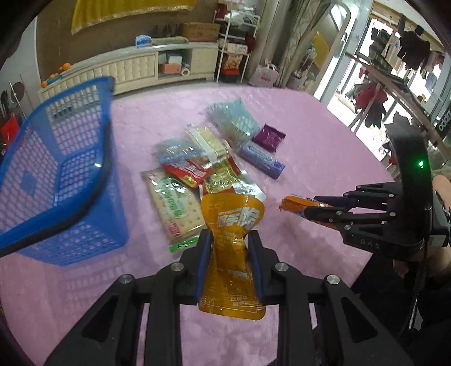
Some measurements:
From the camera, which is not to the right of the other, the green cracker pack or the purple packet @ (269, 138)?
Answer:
the green cracker pack
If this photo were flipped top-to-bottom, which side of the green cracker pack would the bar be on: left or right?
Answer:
right
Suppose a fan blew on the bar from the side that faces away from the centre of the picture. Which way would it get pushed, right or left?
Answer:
left
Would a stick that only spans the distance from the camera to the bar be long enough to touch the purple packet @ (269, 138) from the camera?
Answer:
no
